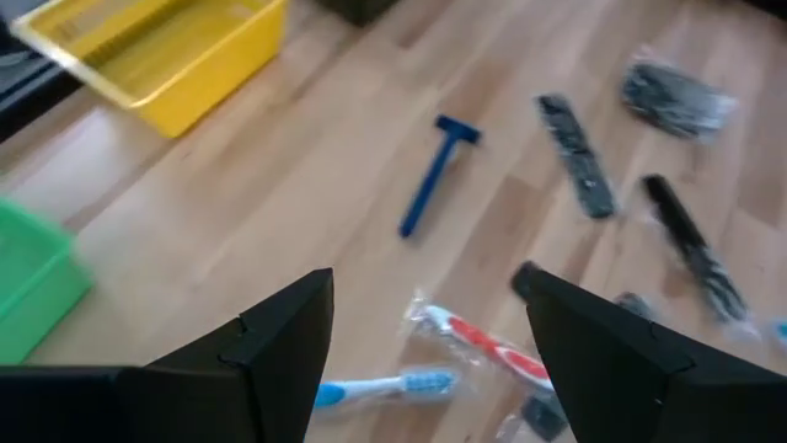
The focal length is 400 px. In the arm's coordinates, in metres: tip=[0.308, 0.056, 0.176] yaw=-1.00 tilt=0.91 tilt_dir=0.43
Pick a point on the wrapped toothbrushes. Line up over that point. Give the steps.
Wrapped toothbrushes: pixel (478, 340)
Going straight down, the gripper lands at: (369, 389)
Error right in the picture ~ 0.072 m
Error up in the picture ~ 0.032 m
Picture right, in the arm's axes = (cos(yaw), sin(yaw)) = (cos(-1.00), sin(-1.00)) = (0.540, -0.841)
Picture up, in the arm's axes = (-sin(yaw), cos(yaw)) = (0.841, 0.540)
Move = error right * picture right + error up * picture up = 0.072 * (0.540, -0.841) + 0.032 * (0.841, 0.540) = (0.066, -0.043) m
Goal = tip + move = (0.308, 0.056) + (0.066, -0.043) = (0.374, 0.013) m
Distance to move = sqrt(0.066**2 + (-0.043)**2) = 0.079 m
Lined up before moving (within 0.02 m)? 0.079 >= 0.02, so no
